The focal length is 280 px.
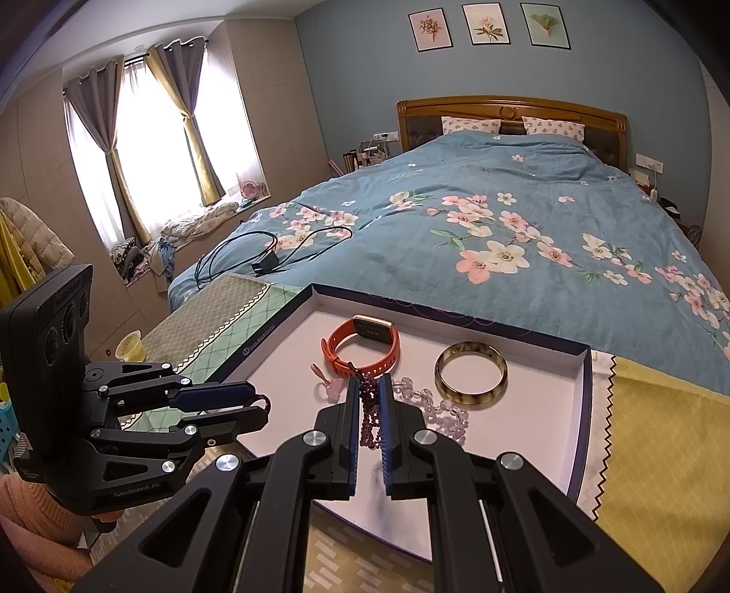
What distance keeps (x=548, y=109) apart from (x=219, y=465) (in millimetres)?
2209

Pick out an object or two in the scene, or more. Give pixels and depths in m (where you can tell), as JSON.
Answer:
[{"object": "orange smartwatch", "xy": [365, 342], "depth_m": 0.273}, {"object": "purple bead bracelet", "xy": [370, 411]}, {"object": "horn-coloured bangle", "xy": [470, 374]}, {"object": "yellow cloth", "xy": [662, 434]}, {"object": "clear bead bracelet", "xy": [438, 411]}]

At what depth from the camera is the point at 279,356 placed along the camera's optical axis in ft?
0.925

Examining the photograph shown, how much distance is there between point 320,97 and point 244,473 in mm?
3073

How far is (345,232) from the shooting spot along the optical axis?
2.622 feet

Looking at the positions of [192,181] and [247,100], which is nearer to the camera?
[247,100]

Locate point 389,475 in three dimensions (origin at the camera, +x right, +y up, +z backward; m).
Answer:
(0.006, -0.044, -0.069)

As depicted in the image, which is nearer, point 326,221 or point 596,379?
point 596,379

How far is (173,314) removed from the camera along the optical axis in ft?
1.326

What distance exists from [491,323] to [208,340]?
0.331 metres

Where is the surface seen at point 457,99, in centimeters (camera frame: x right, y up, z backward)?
(67.8, 161.2, -154.0)

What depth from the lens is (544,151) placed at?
1165 millimetres

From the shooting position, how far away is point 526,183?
854 mm

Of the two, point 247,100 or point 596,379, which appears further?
point 247,100

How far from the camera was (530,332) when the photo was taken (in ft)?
0.673

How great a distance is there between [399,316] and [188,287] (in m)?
0.845

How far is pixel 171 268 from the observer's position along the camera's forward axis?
1.684 m

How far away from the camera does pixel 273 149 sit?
208.8 centimetres
